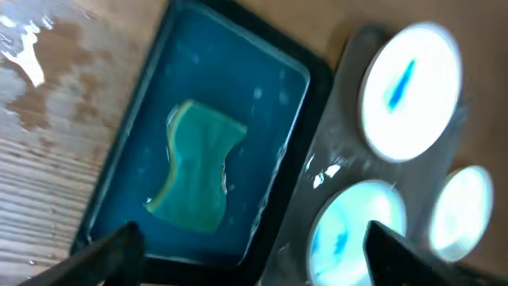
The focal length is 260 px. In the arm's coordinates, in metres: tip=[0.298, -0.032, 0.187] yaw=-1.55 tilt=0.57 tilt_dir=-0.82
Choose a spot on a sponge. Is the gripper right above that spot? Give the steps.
Sponge: pixel (194, 176)
Going straight down, the gripper lands at: (178, 165)
Error right in the picture ≈ 0.016 m
Error up in the picture ≈ -0.012 m
Picture right, in the arm's axes = (cos(yaw), sin(yaw)) = (cos(-1.55), sin(-1.55)) = (0.021, -1.000)
Picture up, in the arm's axes = (-sin(yaw), cos(yaw)) = (1.000, 0.021)
Move = error right × picture right + error up × picture up = 0.016 × (0.021, -1.000) + (-0.012) × (1.000, 0.021) = (-0.012, -0.016) m
New position = tip + move = (0.298, -0.032) + (-0.012, -0.016) = (0.286, -0.048) m
Length of the move = √((-0.012)² + (-0.016)²) = 0.02000 m
Lined up (within 0.02 m)? 0.02000 ≥ 0.02, so no
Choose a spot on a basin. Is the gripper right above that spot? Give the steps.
Basin: pixel (266, 107)
Going straight down, the gripper lands at: (178, 165)
Error right in the picture ≈ 0.103 m
Error up in the picture ≈ 0.058 m
Picture right, in the arm's axes = (cos(yaw), sin(yaw)) = (cos(-1.55), sin(-1.55)) = (0.021, -1.000)
Picture up, in the arm's axes = (-sin(yaw), cos(yaw)) = (1.000, 0.021)
Move = error right × picture right + error up × picture up = 0.103 × (0.021, -1.000) + 0.058 × (1.000, 0.021) = (0.060, -0.102) m
New position = tip + move = (0.298, -0.032) + (0.060, -0.102) = (0.358, -0.134) m
Length of the move = √(0.060² + (-0.102)²) = 0.118 m
Lined up (within 0.02 m)? 0.118 ≥ 0.02, so no
